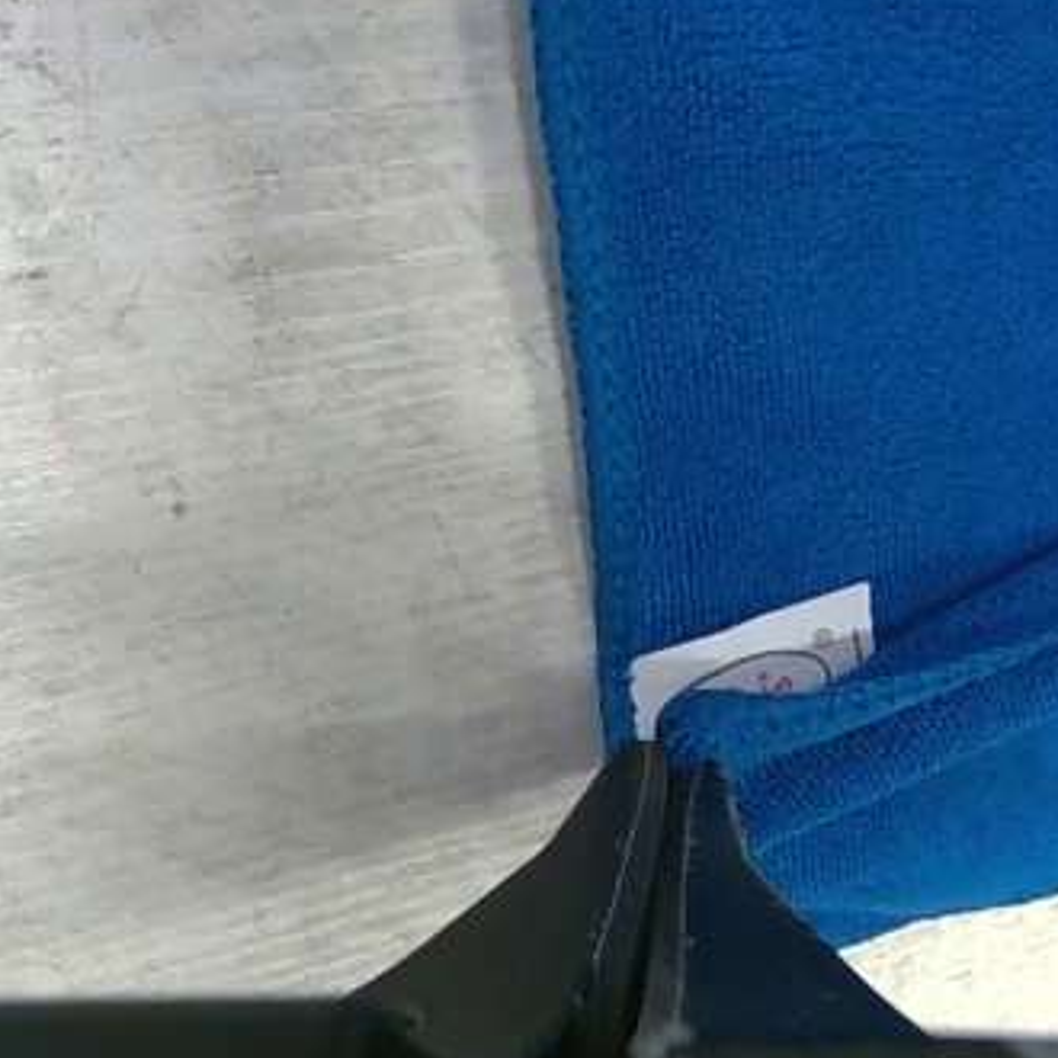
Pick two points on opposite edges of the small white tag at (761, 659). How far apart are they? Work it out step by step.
Actual size ≈ 3.4 cm
Edge pixels: (632, 703), (869, 624)
Size in the image = √((869 - 632)² + (703 - 624)²) = 250 px
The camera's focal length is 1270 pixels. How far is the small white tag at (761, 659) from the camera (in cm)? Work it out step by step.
Depth = focal length × actual size / size in the image = 1270 × 3.4 / 250 = 17.3 cm
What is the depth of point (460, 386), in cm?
13.9
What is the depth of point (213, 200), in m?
0.122
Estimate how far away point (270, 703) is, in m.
0.146
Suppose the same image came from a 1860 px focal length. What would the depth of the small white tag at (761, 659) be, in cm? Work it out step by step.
Depth = focal length × actual size / size in the image = 1860 × 3.4 / 250 = 25.3 cm
